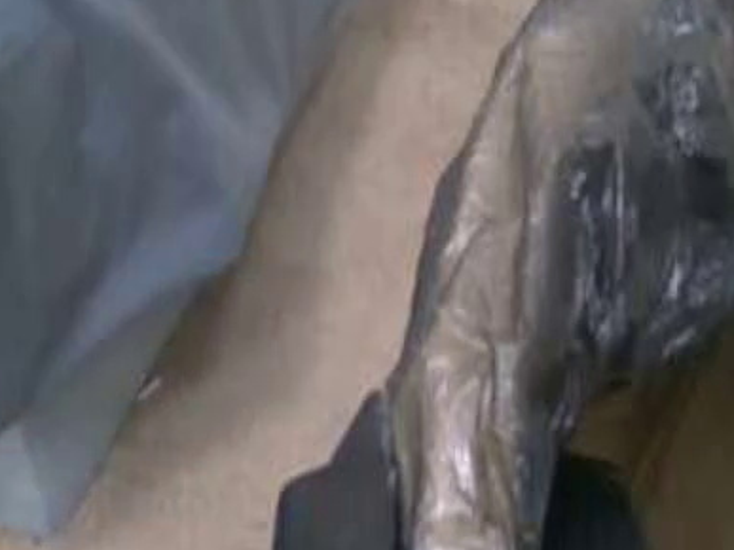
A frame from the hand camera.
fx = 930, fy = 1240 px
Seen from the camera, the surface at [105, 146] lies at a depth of four hundred seventy-nine millimetres.
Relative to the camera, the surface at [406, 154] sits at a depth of eight hundred seventy-two millimetres.
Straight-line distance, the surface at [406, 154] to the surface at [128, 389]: three hundred thirty-seven millimetres.
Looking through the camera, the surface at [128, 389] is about six hundred forty-three millimetres away.
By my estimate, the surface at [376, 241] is seven hundred ninety millimetres from the camera.
